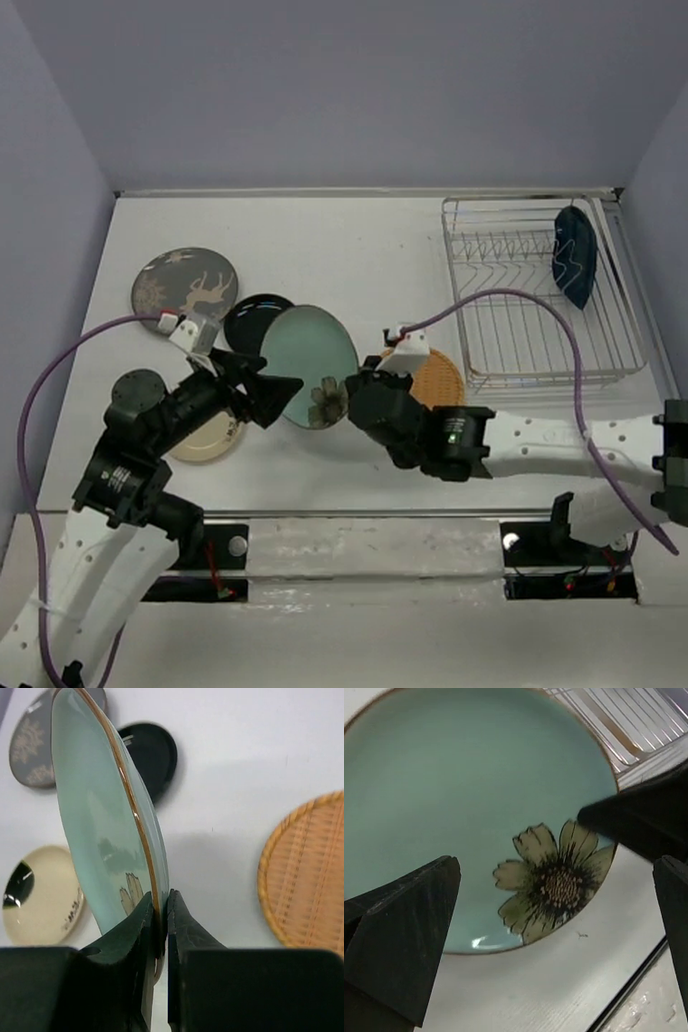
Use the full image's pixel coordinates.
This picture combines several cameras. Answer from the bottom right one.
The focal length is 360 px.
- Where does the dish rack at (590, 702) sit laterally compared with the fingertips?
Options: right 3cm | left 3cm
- right 3cm
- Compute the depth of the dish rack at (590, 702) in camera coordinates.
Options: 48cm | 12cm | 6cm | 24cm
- 48cm
